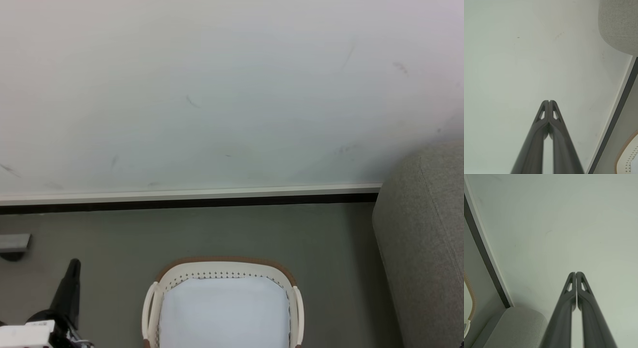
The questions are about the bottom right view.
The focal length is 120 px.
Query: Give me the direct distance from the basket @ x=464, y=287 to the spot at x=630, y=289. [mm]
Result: 800
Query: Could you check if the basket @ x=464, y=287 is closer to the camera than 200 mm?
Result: No.
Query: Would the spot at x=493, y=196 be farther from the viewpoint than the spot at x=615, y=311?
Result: No.
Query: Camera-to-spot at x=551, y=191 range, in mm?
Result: 482
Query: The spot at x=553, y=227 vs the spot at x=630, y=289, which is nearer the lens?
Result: spot at x=553, y=227
